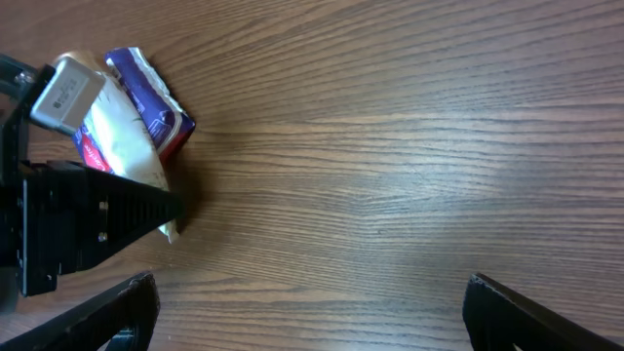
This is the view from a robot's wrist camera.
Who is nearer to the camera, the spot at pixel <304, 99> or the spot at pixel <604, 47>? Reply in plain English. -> The spot at pixel <604, 47>, I think.
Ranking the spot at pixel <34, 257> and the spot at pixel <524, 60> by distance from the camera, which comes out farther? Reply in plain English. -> The spot at pixel <524, 60> sits farther back.
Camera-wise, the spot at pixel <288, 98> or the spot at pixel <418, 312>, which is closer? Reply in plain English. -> It looks like the spot at pixel <418, 312> is nearer.
